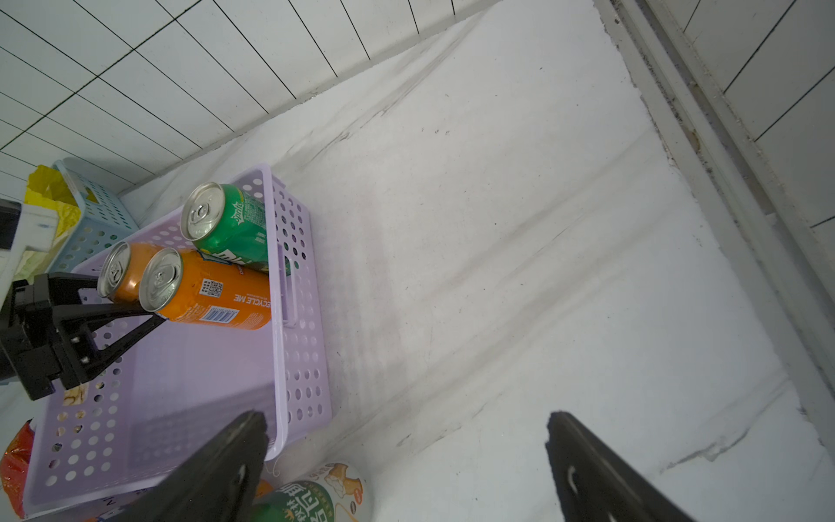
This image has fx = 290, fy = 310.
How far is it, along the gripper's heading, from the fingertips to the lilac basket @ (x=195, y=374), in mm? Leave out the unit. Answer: 205
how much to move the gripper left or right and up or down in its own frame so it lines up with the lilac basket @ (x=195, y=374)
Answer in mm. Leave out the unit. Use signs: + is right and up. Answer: [-267, -195]
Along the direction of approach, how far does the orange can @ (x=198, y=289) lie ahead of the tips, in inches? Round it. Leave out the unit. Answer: 6
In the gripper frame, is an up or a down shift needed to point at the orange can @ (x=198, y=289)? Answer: down
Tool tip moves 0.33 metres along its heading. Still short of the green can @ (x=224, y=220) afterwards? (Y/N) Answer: N
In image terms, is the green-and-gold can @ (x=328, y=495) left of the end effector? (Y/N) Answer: Y
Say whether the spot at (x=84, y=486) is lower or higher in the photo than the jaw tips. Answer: lower
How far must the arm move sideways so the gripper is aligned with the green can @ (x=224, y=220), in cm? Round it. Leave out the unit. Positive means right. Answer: -16
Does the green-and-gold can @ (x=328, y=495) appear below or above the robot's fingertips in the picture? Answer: below
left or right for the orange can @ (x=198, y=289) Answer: left
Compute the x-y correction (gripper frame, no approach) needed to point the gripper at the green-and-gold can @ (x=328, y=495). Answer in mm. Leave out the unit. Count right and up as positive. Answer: [-60, -160]
